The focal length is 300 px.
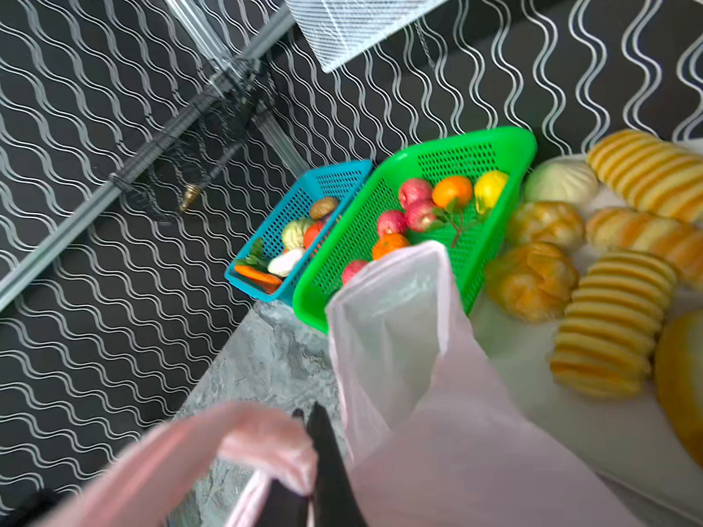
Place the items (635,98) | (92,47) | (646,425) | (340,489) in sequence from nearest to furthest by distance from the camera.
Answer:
(340,489), (646,425), (635,98), (92,47)

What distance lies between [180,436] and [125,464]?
0.049 ft

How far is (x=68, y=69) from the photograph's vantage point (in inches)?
18.56

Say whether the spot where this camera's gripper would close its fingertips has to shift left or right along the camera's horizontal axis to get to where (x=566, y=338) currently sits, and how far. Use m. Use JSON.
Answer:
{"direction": "right", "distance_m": 0.218}

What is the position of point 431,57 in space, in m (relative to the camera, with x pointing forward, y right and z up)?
(0.474, 0.121, 0.301)

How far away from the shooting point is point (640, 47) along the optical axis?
36.6cm

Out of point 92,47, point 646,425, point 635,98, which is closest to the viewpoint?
point 646,425

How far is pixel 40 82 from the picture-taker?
0.45 m

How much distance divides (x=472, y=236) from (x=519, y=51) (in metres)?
0.24

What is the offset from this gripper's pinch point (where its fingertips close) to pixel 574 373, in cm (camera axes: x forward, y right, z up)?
(20.7, 21.2, -4.4)

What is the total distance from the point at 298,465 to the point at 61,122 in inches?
28.64

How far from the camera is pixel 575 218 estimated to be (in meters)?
0.39

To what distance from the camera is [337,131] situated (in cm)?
69.1

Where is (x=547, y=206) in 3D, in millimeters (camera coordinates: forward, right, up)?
(406, 240, 68)

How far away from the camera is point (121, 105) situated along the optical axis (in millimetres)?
536

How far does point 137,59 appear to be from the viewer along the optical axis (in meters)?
0.55

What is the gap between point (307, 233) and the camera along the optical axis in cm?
61.1

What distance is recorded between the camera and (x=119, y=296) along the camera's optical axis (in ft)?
1.87

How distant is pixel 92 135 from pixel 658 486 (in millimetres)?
870

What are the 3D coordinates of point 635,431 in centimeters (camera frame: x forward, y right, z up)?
(28.4, 23.0, -12.8)

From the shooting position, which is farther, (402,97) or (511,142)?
(402,97)

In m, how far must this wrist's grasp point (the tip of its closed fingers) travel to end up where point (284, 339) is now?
0.51

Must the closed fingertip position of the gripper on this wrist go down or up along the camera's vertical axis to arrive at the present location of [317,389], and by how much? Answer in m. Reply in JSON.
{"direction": "down", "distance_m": 0.139}

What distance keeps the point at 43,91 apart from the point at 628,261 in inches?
34.70

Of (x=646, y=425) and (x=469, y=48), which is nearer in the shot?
(x=646, y=425)

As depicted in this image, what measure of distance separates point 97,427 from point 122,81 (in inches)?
26.91

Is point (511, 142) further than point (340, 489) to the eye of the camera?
Yes
